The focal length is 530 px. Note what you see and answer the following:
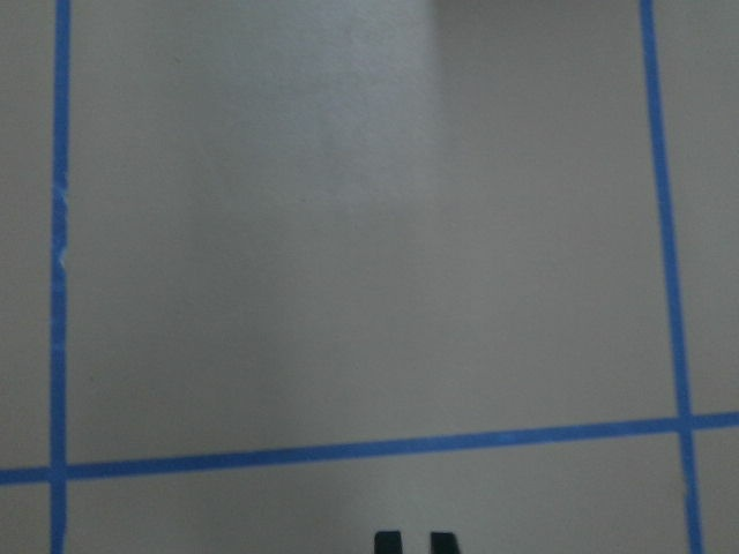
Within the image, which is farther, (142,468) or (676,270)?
(676,270)

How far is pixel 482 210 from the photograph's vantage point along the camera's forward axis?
0.37 m

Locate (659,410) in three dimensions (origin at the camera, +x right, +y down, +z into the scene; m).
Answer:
(0.197, 0.092, 0.363)

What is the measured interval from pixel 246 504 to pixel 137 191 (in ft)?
0.71

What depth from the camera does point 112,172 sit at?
1.154 ft

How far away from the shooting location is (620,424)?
360 millimetres

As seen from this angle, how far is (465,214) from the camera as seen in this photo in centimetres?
36.5

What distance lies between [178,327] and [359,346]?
118mm

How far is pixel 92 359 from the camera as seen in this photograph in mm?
341

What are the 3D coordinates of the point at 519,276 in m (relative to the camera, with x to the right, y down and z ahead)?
(0.101, 0.001, 0.364)

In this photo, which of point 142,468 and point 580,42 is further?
point 580,42

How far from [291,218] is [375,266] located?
6.5cm

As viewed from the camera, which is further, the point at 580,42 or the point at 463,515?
the point at 580,42

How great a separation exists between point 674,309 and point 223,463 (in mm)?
320

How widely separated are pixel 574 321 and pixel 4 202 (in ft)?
1.26

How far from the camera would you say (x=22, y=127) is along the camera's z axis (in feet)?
1.15

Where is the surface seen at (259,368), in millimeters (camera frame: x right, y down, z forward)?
(-73, 61, 347)

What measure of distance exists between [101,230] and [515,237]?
276 millimetres

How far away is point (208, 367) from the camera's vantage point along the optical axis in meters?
0.34

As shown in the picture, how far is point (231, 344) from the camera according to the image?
1.139 ft

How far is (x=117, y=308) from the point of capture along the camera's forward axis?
1.130 ft
